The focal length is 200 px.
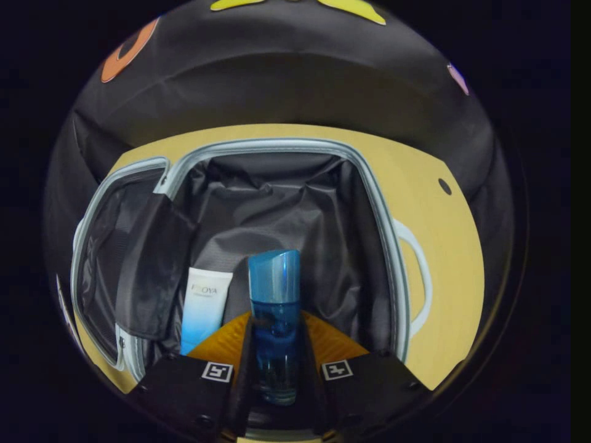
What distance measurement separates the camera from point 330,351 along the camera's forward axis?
8.2cm

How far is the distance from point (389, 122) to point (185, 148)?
1.859 feet

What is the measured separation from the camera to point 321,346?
0.290 feet

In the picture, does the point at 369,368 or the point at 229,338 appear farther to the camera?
the point at 229,338

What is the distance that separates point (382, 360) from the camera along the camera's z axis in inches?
2.49

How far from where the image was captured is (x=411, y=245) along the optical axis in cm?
29.8

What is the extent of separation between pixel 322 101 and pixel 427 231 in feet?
1.441

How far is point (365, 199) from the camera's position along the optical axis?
253mm

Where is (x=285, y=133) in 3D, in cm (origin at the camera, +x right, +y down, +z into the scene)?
(-1.6, -23.8, 44.1)

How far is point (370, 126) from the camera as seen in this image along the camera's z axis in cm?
50.9

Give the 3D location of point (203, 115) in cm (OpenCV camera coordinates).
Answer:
(-23.0, -32.8, 43.0)

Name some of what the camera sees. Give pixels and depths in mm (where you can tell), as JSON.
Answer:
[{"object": "open suitcase", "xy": [374, 184], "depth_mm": 241}, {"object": "tube", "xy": [204, 307]}, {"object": "blue bottle", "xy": [274, 307], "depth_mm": 114}]

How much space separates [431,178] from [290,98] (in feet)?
1.391

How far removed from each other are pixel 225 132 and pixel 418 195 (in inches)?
18.88

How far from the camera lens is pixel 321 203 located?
0.306 metres

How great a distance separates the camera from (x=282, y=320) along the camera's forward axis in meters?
0.112

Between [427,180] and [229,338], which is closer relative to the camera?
[229,338]
